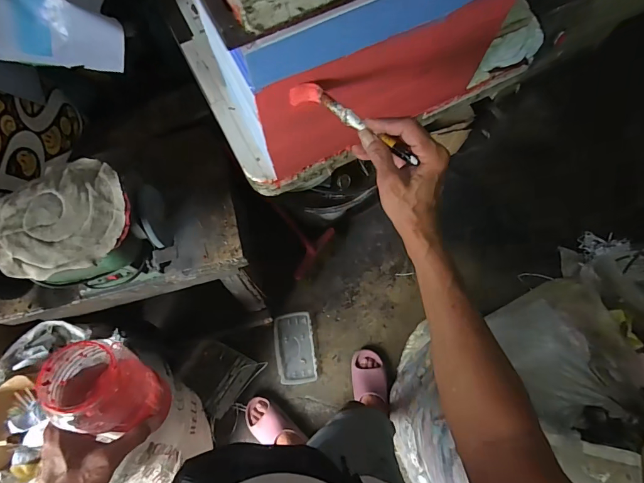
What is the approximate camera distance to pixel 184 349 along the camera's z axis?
131.9 cm

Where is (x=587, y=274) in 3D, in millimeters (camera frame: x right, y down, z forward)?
(591, 73, 822)

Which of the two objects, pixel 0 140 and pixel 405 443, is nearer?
pixel 0 140

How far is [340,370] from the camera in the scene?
1361 millimetres

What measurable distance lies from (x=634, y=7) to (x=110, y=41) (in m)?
1.126

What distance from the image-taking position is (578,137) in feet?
4.643

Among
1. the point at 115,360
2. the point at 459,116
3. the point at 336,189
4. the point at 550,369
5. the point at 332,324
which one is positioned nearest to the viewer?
the point at 115,360

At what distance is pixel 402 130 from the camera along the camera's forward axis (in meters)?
0.370

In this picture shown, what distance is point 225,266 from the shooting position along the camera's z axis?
2.504ft

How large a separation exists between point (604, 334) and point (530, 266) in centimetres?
75.4

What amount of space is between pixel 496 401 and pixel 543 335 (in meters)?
0.578

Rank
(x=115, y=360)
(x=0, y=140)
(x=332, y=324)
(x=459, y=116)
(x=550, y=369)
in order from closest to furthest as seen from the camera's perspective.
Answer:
(x=115, y=360) < (x=0, y=140) < (x=550, y=369) < (x=459, y=116) < (x=332, y=324)

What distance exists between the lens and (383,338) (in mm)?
1397

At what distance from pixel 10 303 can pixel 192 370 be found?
68.6cm

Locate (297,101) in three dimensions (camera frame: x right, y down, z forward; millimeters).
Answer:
(-29, -162, 427)

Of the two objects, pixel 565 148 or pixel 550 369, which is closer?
pixel 550 369

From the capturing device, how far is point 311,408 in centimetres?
132.6

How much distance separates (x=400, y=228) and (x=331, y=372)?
3.553 ft

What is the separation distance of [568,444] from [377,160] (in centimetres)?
62.5

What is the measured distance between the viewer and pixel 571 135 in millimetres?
1415

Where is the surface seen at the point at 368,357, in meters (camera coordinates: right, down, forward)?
(0.167, 0.420, 1.339)

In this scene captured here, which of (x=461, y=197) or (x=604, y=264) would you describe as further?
(x=461, y=197)

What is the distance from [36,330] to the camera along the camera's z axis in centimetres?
83.9
